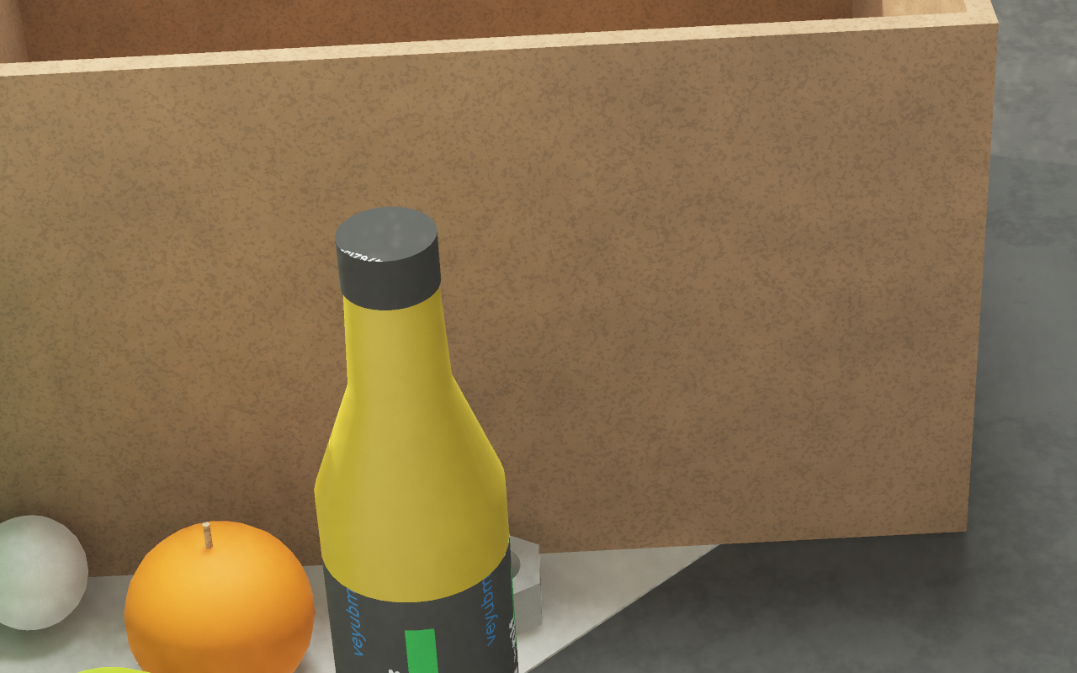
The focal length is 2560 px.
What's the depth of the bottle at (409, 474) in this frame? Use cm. 77.1
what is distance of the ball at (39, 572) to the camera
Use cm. 93.7
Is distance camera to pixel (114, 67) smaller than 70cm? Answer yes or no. no
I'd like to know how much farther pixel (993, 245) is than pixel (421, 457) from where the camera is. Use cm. 38.1
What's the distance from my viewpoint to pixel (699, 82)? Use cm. 87.0
